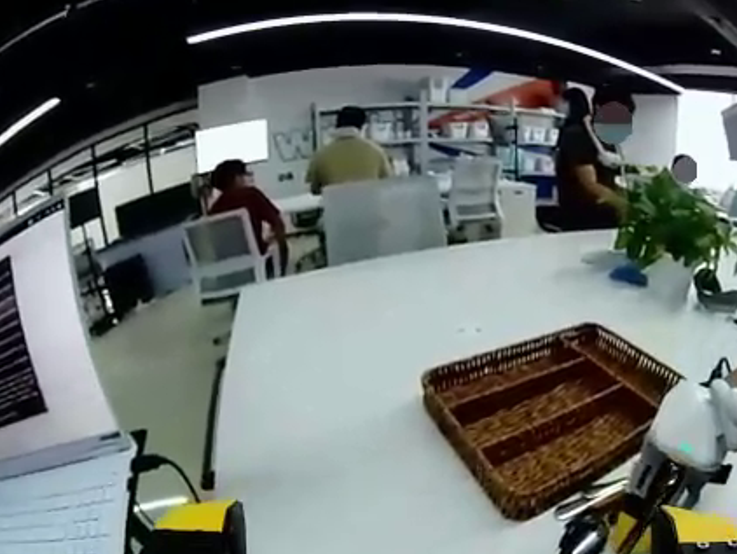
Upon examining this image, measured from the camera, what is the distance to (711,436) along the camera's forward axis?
0.540 feet

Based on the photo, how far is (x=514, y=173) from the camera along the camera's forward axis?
14.768 feet

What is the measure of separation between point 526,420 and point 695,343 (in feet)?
1.54

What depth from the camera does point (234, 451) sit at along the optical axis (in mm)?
461

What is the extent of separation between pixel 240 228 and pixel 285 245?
0.48 meters

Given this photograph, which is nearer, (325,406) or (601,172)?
(325,406)

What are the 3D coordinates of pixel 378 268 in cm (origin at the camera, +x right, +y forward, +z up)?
(3.0, 115.6, 2.7)

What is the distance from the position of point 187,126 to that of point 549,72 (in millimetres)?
5232

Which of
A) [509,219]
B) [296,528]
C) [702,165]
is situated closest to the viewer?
[296,528]

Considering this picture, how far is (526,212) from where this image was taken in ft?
10.01

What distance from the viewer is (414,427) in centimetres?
48.1

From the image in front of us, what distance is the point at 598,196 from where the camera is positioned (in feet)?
4.67

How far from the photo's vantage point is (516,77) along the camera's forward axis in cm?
468.1

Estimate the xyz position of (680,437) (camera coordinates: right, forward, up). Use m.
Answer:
(0.227, 0.181, -0.115)

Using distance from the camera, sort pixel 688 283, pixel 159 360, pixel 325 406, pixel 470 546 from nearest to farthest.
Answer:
pixel 470 546 < pixel 325 406 < pixel 688 283 < pixel 159 360

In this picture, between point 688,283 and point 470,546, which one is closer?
point 470,546

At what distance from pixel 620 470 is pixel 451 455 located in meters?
0.22

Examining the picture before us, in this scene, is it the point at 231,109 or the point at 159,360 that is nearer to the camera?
the point at 159,360

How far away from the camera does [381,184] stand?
1.42 meters

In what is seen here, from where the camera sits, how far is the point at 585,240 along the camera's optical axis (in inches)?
49.93

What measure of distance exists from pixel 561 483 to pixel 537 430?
0.09 metres

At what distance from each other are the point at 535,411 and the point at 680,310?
1.910ft

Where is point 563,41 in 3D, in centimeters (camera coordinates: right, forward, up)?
(215.2, 346.6, 308.4)
